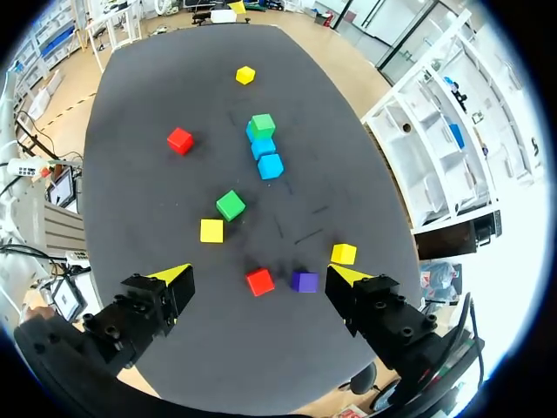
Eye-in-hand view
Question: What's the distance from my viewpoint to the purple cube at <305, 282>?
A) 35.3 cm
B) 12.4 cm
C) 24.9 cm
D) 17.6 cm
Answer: C

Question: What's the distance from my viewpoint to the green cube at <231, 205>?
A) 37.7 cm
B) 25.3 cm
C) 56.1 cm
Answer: B

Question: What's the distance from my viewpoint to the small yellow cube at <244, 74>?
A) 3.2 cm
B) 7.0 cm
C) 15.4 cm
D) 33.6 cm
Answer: D

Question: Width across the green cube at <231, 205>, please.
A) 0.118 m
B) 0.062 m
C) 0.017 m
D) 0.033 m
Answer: D

